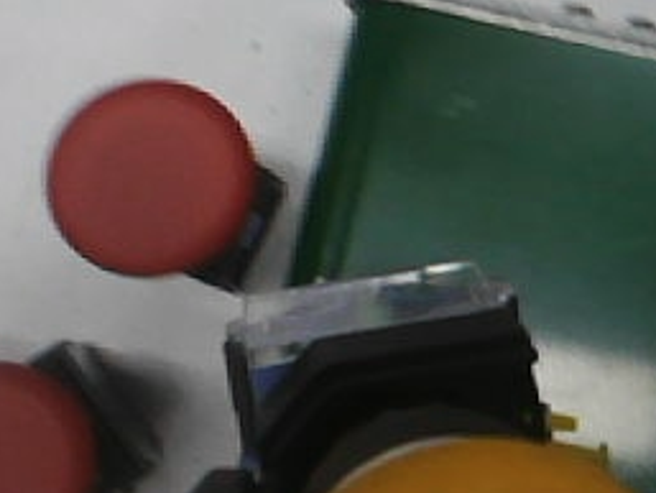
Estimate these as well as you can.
farther from lens, the spot at (3, 238) or the spot at (37, 386): the spot at (3, 238)
real distance the spot at (182, 341) to the spot at (37, 386): 7.5 cm
far object the spot at (611, 52) vs the spot at (141, 16): the spot at (141, 16)
the spot at (534, 174) observed depth: 24.1 cm
the spot at (363, 72) distance from lens: 24.5 cm
point-to-point distance the spot at (141, 16)–the spot at (611, 52): 12.5 cm
camera-to-spot at (182, 341) distance: 31.1 cm
